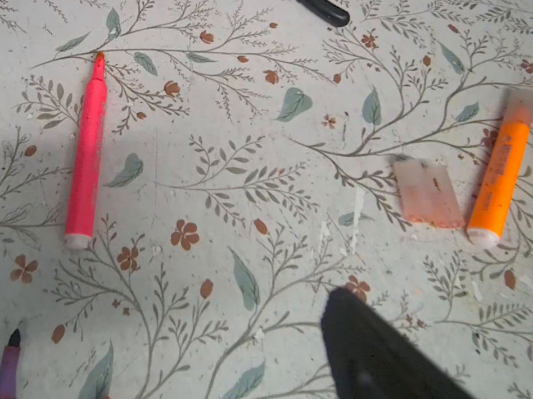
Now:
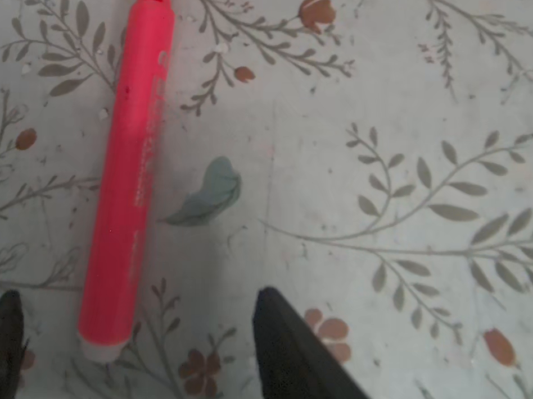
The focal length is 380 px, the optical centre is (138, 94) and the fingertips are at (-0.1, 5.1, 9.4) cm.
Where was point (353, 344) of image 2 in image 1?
[200, 234]
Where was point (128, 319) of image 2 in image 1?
[91, 225]
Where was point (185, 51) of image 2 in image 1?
[112, 105]
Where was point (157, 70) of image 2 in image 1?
[101, 112]
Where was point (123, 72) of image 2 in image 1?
[83, 114]
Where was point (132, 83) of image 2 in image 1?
[89, 118]
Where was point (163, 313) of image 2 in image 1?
[108, 231]
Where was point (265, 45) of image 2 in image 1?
[150, 102]
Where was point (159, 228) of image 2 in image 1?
[103, 189]
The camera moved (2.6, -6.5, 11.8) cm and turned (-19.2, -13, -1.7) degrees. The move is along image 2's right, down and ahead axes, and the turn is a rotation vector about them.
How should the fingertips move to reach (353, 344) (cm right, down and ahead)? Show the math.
Same point in image 1: (200, 234)
Lens distortion: small
Without the rotation = (200, 234) rotated by (19.2, 13, 1.7) degrees = (285, 108)
Disparity in y = 108 − 344 = -236 px
Pixels from centre = 108 − 94 = 14 px
Depth = (focal length × move down − pixels from centre × move ahead) ÷ disparity = (380 × (-6.5) − 14 × 11.8) ÷ (-236) = (-2470 − 165.2) ÷ (-236) = -2635.2 ÷ (-236) = 11.2 cm
Right of the camera ≈ 6.4 cm
Down from the camera ≈ 6.9 cm
From the fingertips = (right, down, depth) − fingertips = (6.4, 6.9, 11.2) − (-0.1, 5.1, 9.4) = (6.5, 1.8, 1.8) cm
Between the fingers? no
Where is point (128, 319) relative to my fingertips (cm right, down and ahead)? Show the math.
Same point in image 1: (91, 225)
Lens distortion: small
Without the rotation = (91, 225) rotated by (19.2, 13, 1.7) degrees = (177, 92)
Disparity in y = 92 − 319 = -227 px
Pixels from centre = 92 − 94 = -2 px
Depth = (focal length × move down − pixels from centre × move ahead) ÷ disparity = (380 × (-6.5) − (-2) × 11.8) ÷ (-227) = (-2470 − (-23.6)) ÷ (-227) = -2446.4 ÷ (-227) = 10.8 cm
Right of the camera ≈ -0.3 cm
Down from the camera ≈ 6.0 cm
From the fingertips = (right, down, depth) − fingertips = (-0.3, 6.0, 10.8) − (-0.1, 5.1, 9.4) = (-0.2, 0.9, 1.4) cm
Between the fingers? maybe
